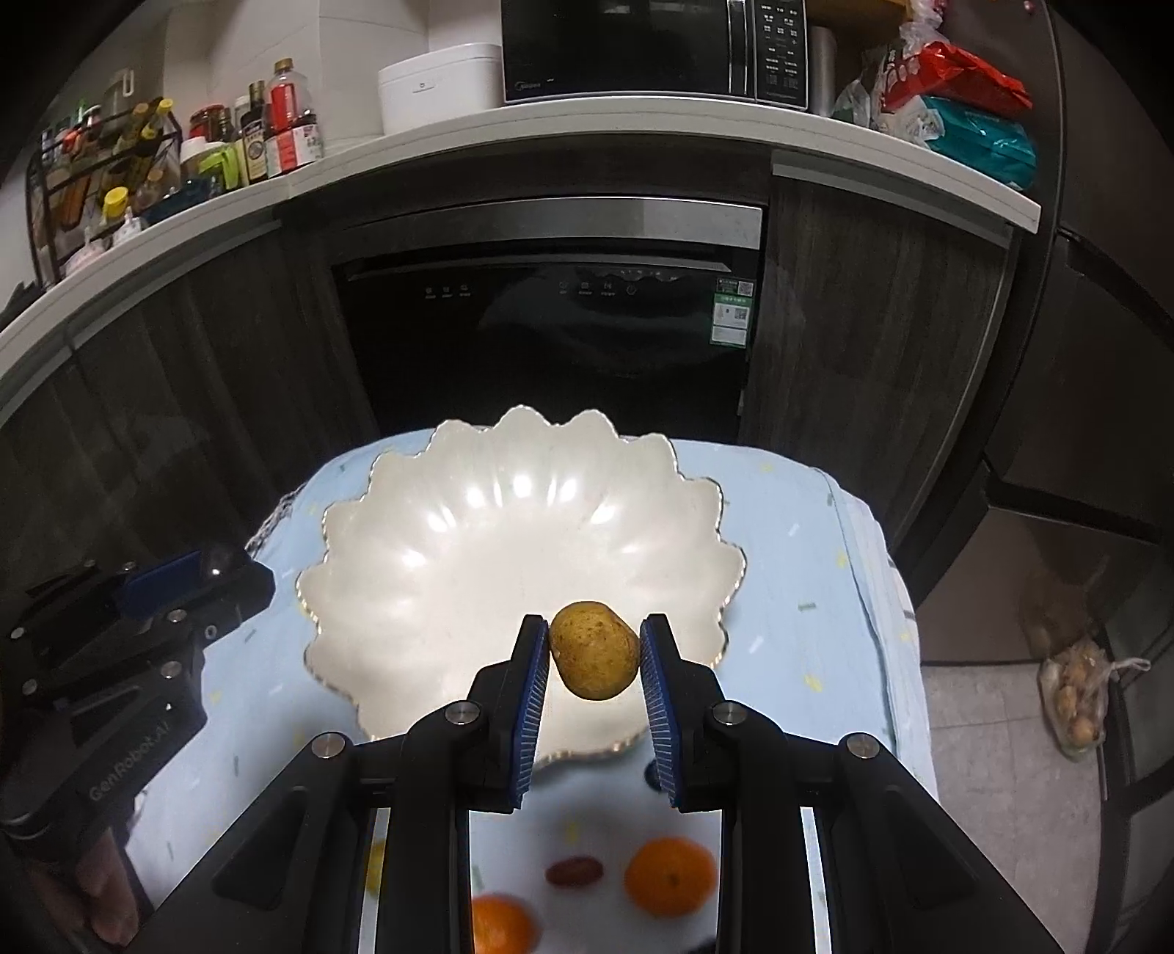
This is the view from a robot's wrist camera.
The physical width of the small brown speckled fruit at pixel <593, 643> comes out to 2.7 centimeters.
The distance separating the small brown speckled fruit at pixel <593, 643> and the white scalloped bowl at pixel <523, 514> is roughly 26.3 centimeters.
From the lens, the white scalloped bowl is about 36.6 centimeters away.
